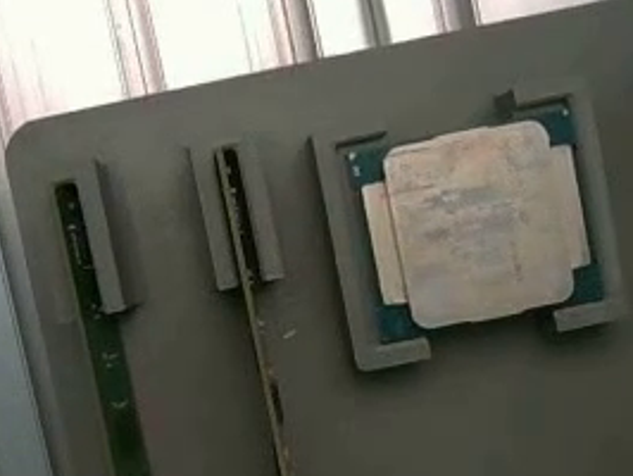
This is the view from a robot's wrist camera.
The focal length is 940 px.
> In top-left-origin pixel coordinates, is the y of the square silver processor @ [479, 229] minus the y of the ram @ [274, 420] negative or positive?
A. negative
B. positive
A. negative
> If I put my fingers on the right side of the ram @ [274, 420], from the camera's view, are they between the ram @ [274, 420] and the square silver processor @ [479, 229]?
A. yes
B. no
A. yes
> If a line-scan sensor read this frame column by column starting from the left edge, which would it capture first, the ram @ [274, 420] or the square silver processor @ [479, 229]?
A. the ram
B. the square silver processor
A. the ram
